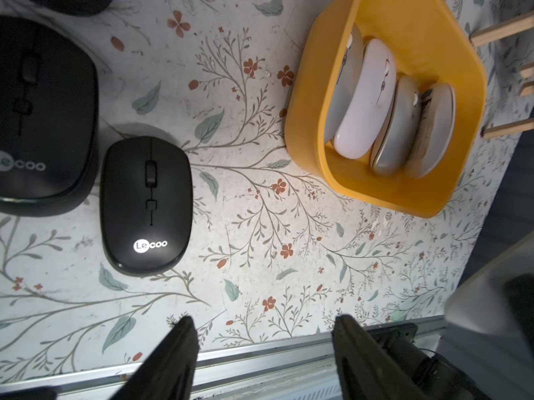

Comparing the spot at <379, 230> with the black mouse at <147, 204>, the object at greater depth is the spot at <379, 230>.
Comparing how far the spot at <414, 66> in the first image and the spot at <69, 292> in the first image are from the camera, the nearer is the spot at <69, 292> in the first image.
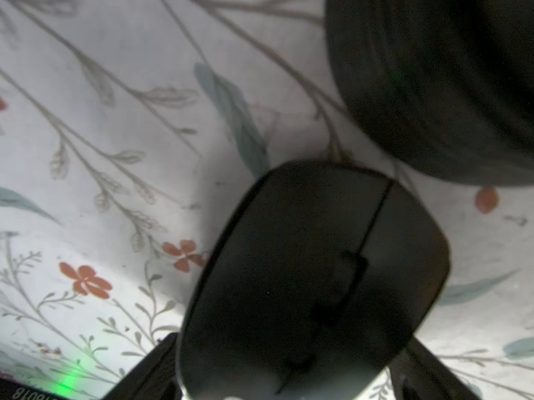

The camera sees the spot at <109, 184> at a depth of 7.5 cm.
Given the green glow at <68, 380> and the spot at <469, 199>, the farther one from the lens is the green glow at <68, 380>.
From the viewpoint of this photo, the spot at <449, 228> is 6.5 cm away.
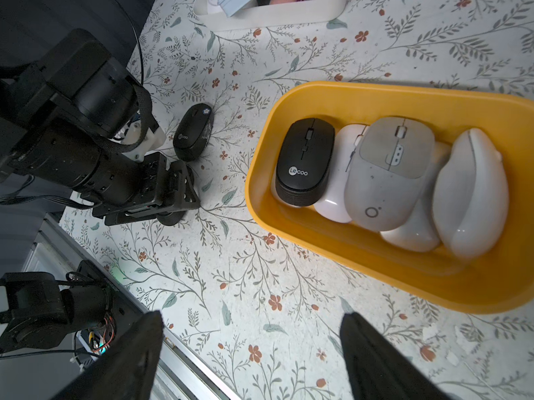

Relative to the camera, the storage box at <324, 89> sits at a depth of 25.3 cm.
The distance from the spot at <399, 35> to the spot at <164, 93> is 41.0 cm.
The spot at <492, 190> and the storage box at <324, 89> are 17.1 cm apart.
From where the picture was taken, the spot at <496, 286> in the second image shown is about 7.3 cm away.
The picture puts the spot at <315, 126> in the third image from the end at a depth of 15.6 cm.
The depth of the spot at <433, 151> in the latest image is 21.7 cm.
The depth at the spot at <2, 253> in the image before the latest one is 9.7 cm.
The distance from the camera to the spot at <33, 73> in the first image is 10.7 cm.
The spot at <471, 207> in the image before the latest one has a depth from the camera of 6.1 cm.
